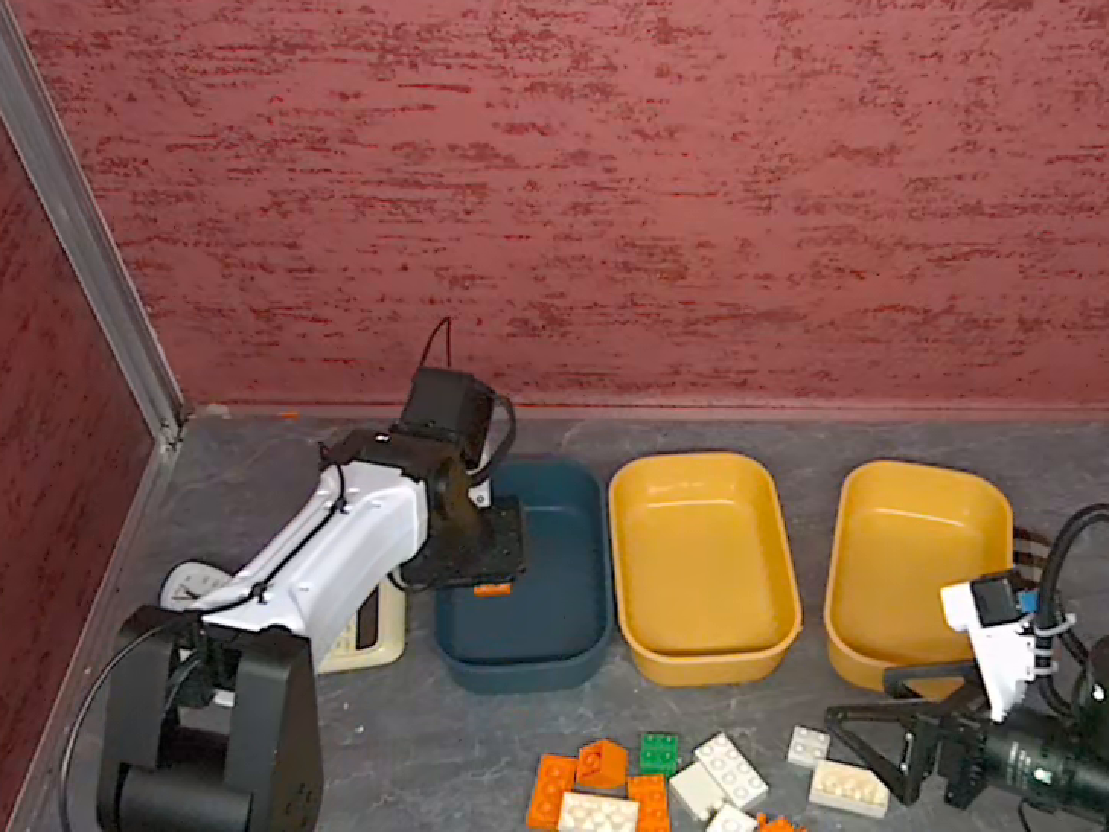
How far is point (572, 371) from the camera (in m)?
1.251
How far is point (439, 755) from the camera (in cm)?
97.4
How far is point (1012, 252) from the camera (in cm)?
111.7
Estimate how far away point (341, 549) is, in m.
0.624
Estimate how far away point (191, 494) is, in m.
1.176
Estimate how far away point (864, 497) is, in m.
1.108
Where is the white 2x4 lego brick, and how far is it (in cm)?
(719, 771), 94.8 cm
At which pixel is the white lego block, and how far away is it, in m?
(695, 782), 0.944 m
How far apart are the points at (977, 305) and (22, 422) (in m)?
0.944
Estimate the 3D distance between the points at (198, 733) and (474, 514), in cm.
31.9
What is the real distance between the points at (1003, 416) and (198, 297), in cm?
89.8
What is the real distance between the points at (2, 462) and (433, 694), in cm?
42.6
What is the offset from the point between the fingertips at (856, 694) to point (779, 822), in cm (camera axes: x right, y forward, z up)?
-4.0, 13.2, -12.7
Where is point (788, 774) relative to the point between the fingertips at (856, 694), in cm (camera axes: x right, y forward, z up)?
-2.7, 17.2, -9.7
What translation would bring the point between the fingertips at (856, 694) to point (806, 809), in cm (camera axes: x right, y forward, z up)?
-1.3, 15.7, -12.4
